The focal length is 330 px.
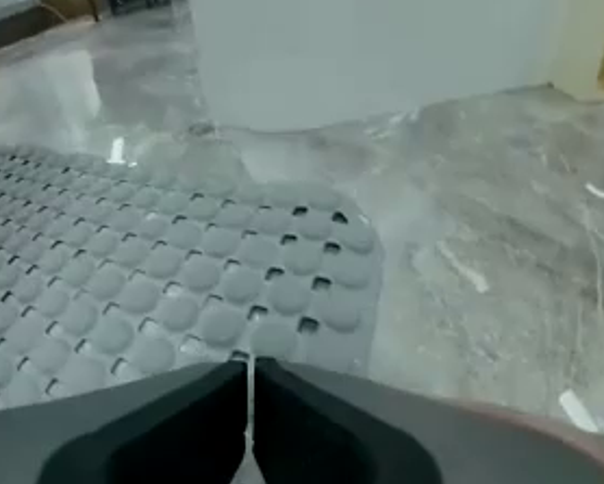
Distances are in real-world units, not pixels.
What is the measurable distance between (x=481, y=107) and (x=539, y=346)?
0.298 m

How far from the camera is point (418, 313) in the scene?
0.180 m

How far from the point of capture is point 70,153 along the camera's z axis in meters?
0.303

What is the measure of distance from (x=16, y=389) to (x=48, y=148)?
11.70 inches

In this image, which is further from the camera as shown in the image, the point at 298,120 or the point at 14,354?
the point at 298,120

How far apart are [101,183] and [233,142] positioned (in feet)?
0.432

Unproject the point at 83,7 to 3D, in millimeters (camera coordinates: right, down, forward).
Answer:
(-1734, -1882, 1879)

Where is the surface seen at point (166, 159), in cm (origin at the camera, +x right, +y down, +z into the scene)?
(-12.7, -7.6, 28.3)

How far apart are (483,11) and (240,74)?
28.9 cm

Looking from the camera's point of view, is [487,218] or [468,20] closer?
[487,218]

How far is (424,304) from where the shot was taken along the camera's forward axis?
0.601 ft

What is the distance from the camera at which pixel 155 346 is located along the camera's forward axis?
0.161m

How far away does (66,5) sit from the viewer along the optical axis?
181.2 cm

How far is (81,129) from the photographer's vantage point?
1.136 feet

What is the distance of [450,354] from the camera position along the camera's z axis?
16.3 centimetres

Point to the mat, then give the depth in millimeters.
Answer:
[74,272], 191 millimeters

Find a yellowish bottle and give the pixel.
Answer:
[598,14]

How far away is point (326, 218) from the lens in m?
0.225

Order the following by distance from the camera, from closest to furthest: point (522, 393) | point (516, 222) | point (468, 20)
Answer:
point (522, 393) → point (516, 222) → point (468, 20)
